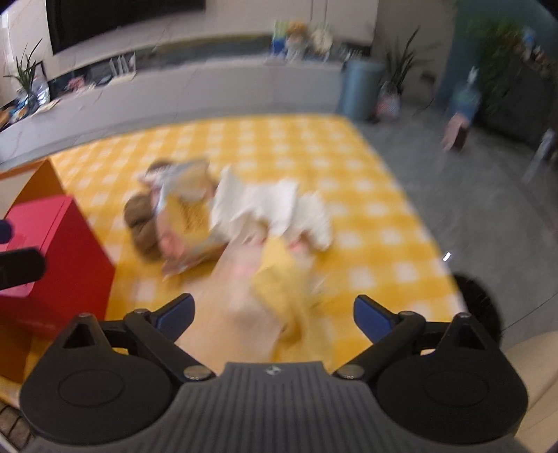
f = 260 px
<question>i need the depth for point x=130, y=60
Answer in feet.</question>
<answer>4.5ft</answer>
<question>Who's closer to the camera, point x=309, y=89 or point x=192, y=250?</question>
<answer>point x=192, y=250</answer>
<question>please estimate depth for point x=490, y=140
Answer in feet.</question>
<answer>6.0ft</answer>
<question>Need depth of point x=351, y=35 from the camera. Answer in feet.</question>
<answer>4.9ft</answer>
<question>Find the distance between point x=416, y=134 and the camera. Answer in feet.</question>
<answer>5.2ft</answer>
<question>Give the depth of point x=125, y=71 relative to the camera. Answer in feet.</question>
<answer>4.7ft</answer>
